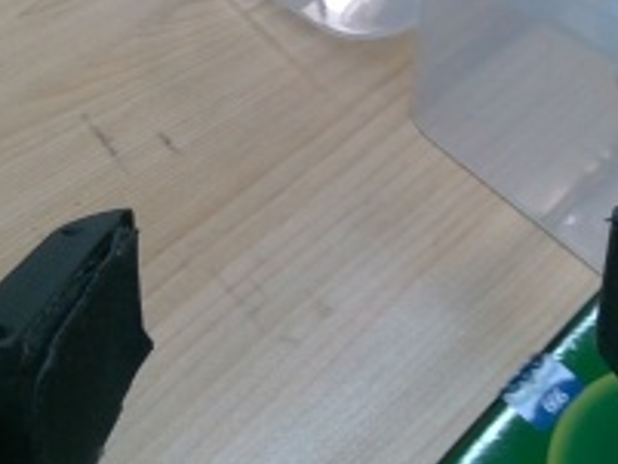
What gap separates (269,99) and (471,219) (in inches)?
4.01

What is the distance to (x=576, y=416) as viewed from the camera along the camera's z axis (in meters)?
0.139

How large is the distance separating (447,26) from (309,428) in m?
0.143

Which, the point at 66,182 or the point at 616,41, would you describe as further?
the point at 66,182

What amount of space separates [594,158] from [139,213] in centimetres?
16.6

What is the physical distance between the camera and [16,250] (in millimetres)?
256

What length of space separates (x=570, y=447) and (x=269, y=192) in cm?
15.8

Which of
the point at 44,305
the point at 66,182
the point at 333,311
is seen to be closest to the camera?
the point at 44,305

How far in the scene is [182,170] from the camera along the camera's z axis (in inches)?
10.71

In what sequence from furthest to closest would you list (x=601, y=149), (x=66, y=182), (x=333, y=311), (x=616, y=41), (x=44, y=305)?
(x=66, y=182) → (x=333, y=311) → (x=601, y=149) → (x=616, y=41) → (x=44, y=305)

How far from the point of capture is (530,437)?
13.7 centimetres

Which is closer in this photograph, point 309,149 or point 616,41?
point 616,41

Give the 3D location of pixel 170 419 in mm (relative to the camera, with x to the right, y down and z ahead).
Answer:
(-46, 62, 221)

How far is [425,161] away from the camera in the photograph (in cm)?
27.0

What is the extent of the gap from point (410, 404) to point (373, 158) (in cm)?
10.1

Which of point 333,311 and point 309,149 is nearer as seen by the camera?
point 333,311

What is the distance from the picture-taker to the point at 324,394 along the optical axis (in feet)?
0.732

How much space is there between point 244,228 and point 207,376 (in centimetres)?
5.9

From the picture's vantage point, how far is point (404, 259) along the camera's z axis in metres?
0.247

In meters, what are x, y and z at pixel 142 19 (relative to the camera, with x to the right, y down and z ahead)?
(-0.080, -0.103, 0.319)

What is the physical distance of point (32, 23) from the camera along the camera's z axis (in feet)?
1.056

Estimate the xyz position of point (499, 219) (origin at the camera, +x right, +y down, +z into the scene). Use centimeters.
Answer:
(7.2, -0.5, 25.5)

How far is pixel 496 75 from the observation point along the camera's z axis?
0.222 meters
